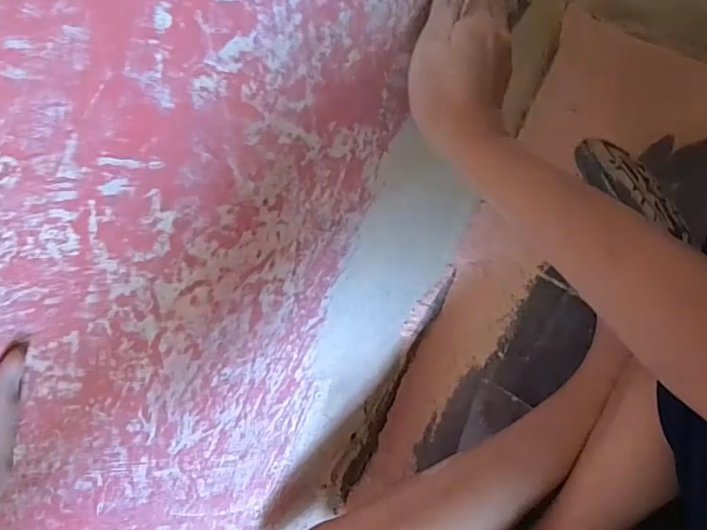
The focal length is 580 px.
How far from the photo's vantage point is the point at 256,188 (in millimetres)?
359

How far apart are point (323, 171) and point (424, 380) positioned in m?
0.331

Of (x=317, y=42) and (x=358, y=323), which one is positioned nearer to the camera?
(x=317, y=42)

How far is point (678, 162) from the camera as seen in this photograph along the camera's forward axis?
1.684 feet

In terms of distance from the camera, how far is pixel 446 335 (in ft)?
2.079

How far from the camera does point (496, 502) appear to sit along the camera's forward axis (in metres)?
0.487

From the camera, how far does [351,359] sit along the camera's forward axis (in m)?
0.551

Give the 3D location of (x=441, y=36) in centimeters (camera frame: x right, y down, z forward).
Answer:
(5.6, -15.2, 35.7)

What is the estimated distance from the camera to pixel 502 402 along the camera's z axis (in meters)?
0.605

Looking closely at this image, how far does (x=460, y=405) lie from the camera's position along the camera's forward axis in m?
0.627

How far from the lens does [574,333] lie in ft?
1.851

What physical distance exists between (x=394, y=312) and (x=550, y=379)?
7.16 inches

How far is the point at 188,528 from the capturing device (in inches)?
18.21

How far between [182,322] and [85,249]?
9.5 centimetres

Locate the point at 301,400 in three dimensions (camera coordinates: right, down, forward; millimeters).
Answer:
(-49, 124, 517)

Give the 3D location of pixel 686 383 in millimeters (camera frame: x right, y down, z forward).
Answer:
(196, 73, 296)

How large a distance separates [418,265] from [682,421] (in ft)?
0.968

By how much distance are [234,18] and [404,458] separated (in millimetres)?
535

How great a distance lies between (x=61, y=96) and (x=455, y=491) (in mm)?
452
